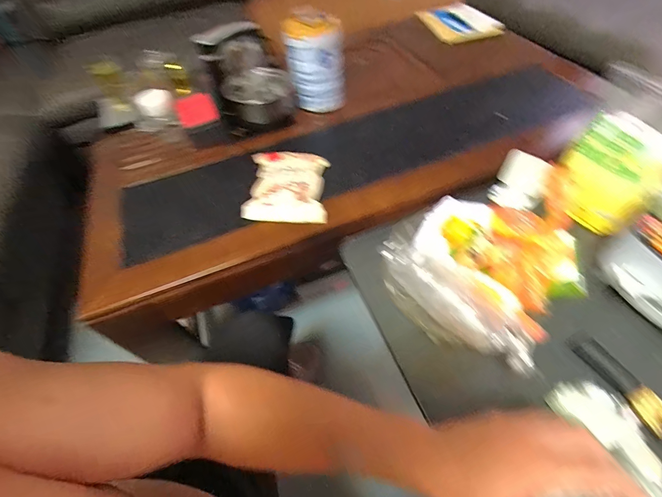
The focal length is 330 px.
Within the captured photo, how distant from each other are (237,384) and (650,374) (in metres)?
0.652

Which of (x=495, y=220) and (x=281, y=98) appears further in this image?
(x=281, y=98)

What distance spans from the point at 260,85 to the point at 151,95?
258mm

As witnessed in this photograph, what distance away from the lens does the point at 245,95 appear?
82.5 centimetres

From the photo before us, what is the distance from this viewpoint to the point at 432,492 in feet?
0.919

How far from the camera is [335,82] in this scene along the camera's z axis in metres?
0.840

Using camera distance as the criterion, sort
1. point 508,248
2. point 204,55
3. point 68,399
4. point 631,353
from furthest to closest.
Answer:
point 204,55 > point 631,353 > point 508,248 > point 68,399

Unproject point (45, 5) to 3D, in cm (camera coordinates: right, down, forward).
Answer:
(-99.6, -84.6, 116.0)

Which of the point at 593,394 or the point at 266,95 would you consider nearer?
the point at 593,394

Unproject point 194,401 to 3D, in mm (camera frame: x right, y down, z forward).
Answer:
(-125, 140, 306)

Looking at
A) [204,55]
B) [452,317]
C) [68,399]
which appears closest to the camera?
[68,399]

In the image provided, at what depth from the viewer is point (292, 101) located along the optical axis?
837 millimetres

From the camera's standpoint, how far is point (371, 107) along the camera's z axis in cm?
90.8

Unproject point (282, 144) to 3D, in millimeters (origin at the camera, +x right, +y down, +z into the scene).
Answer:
(-119, -257, 822)

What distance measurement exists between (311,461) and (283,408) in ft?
0.187

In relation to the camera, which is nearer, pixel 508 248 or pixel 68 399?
pixel 68 399

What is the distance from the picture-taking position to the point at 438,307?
43.2 centimetres

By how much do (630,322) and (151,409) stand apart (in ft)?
2.322

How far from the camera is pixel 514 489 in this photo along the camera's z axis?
26.0 cm

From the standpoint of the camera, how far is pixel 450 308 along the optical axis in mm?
425

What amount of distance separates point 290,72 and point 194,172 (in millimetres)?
342

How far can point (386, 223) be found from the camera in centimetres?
68.1

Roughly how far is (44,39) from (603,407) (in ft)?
6.984
